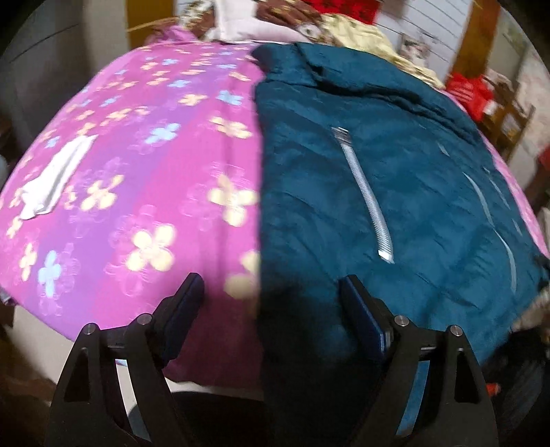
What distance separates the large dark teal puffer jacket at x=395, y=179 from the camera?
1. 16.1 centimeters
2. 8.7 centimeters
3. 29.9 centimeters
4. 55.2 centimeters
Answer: 1
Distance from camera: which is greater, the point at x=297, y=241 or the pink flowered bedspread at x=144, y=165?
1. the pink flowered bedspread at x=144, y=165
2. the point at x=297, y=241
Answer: 1
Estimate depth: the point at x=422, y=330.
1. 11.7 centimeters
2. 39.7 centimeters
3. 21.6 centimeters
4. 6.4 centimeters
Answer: 4
